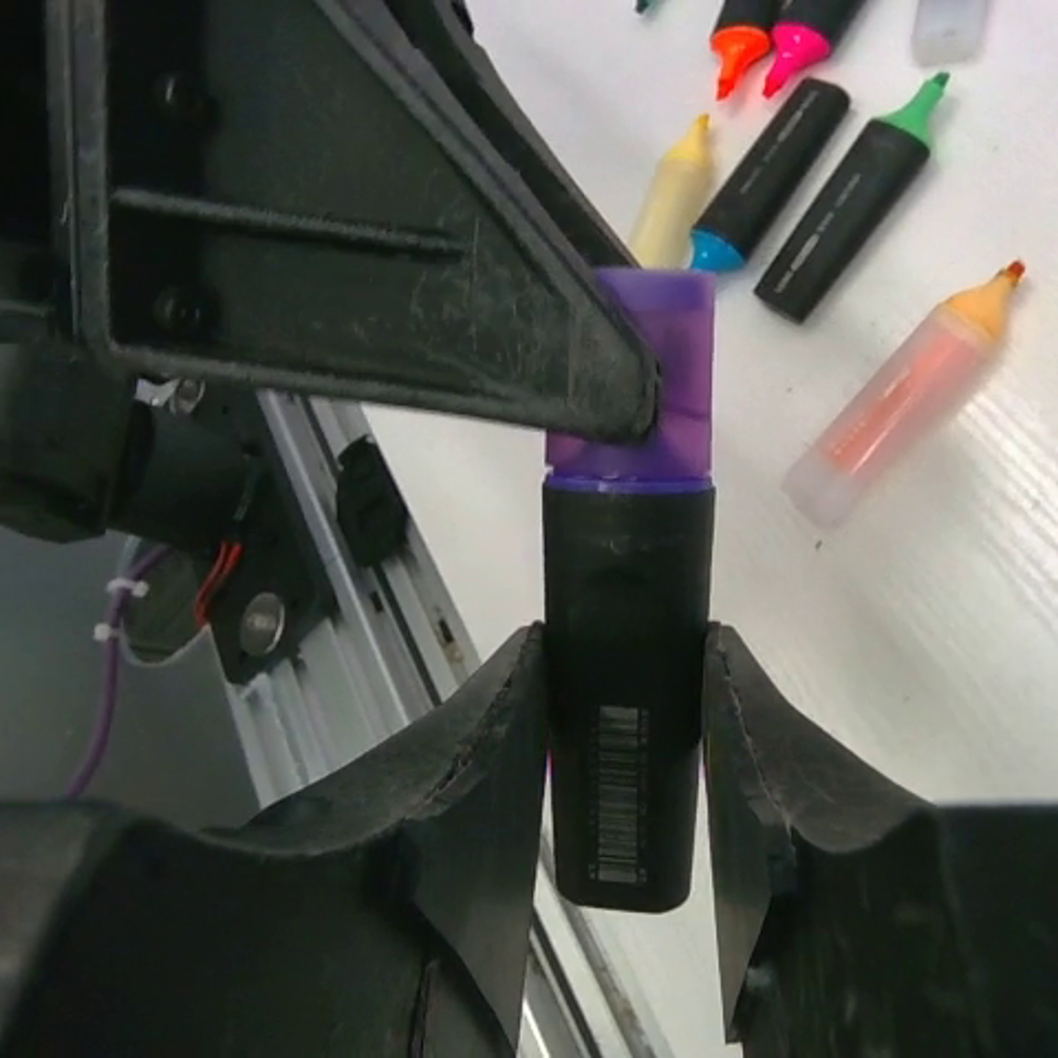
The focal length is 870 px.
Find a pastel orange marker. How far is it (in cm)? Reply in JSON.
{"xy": [931, 375], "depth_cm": 27.2}
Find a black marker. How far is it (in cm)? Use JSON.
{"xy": [887, 155], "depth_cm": 29.6}
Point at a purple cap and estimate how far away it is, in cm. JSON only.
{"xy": [666, 307], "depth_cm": 12.5}
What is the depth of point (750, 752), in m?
0.090
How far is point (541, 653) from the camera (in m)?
0.134
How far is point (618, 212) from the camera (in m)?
0.372
